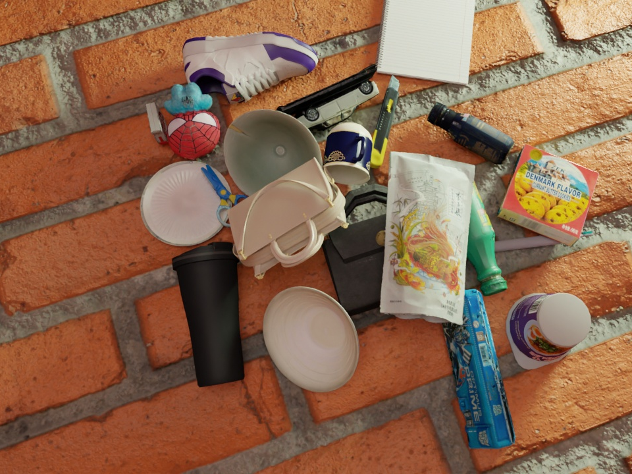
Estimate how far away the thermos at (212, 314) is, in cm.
96.9
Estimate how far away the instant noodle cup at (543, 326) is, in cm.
97.4
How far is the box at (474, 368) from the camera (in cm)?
97.6
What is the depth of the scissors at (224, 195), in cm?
104.8
